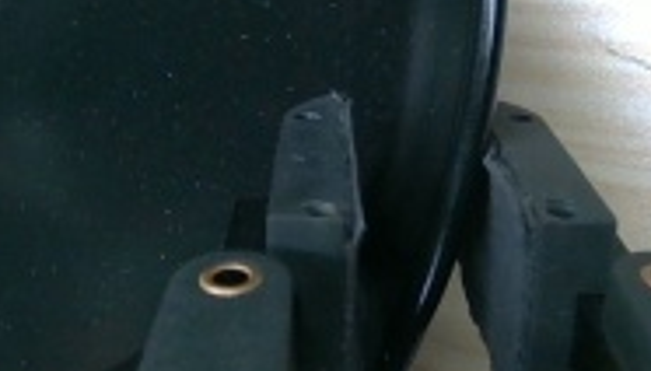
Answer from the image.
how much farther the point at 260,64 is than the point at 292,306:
93 mm
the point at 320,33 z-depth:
144 mm
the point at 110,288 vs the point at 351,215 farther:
the point at 110,288
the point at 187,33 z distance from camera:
178 mm
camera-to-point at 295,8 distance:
155 mm
